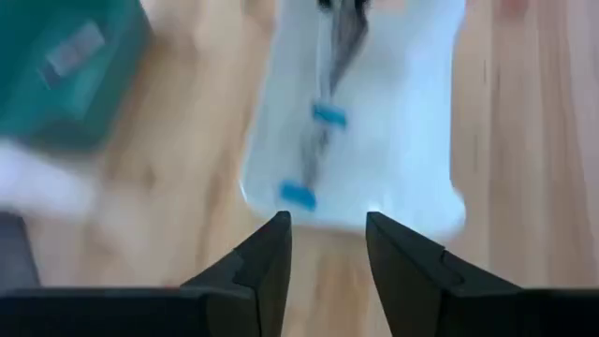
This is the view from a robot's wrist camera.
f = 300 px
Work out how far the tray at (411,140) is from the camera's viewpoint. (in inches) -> 10 inches
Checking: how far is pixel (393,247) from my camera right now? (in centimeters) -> 8 centimeters
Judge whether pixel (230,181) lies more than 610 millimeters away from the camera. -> nope
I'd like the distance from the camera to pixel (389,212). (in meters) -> 0.25 meters
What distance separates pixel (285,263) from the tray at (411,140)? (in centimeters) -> 21 centimeters
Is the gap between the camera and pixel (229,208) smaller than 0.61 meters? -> yep
